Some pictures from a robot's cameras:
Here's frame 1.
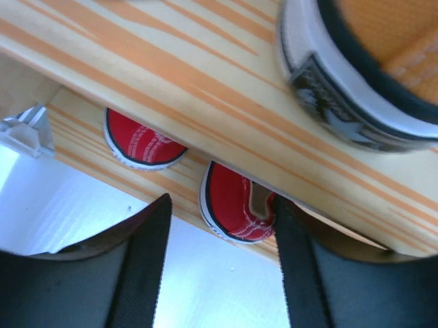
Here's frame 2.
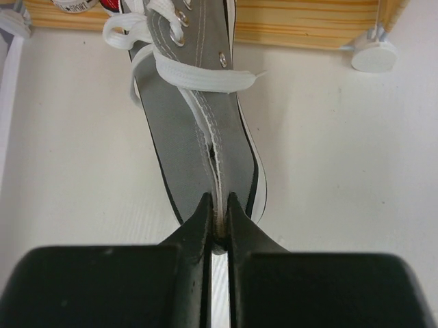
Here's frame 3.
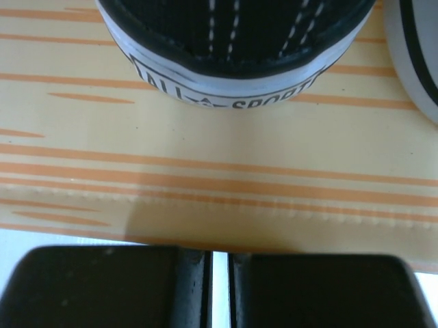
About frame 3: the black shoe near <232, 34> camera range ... 0.040 metres
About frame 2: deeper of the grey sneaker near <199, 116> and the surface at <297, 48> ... the surface at <297, 48>
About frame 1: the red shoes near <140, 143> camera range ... 0.169 metres
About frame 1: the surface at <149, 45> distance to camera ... 0.073 metres
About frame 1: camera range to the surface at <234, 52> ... 0.079 metres
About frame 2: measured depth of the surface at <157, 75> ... 0.156 metres
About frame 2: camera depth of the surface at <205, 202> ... 0.126 metres
